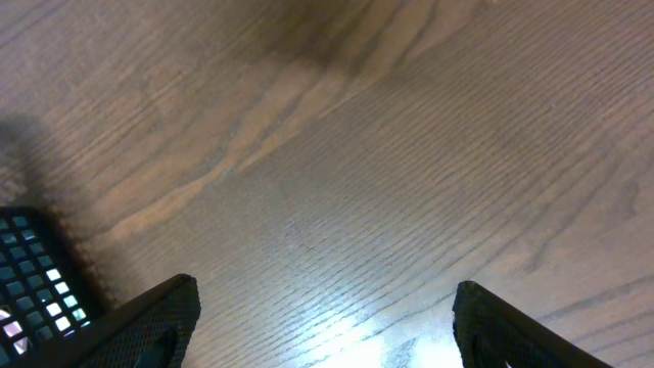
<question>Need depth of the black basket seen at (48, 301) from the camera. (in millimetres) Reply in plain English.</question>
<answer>It's 239 mm away.</answer>
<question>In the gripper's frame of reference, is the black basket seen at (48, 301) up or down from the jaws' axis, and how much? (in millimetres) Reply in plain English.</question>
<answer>You'd move 106 mm down.</answer>
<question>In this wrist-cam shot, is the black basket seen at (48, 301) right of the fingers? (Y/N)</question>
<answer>N</answer>
